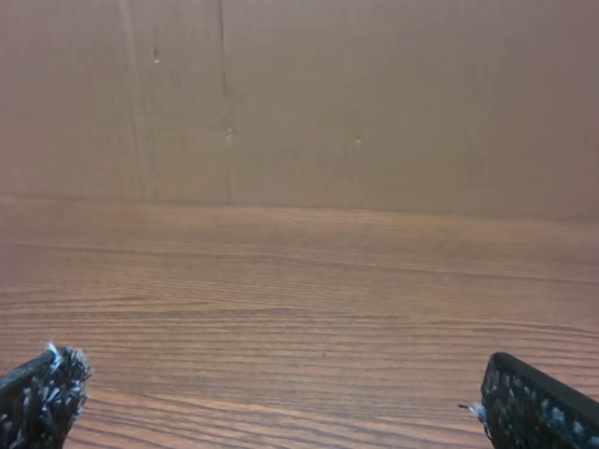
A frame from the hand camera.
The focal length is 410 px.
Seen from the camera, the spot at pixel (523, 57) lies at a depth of 52.4 cm.
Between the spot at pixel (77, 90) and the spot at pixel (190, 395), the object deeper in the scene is the spot at pixel (77, 90).
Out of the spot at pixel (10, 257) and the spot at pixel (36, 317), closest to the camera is the spot at pixel (36, 317).
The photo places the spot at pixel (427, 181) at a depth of 60.4 cm.
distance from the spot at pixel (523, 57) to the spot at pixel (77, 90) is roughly 63.0 cm
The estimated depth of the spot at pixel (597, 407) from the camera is 6.8 cm.
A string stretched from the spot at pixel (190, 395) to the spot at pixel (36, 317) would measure 19.8 cm.
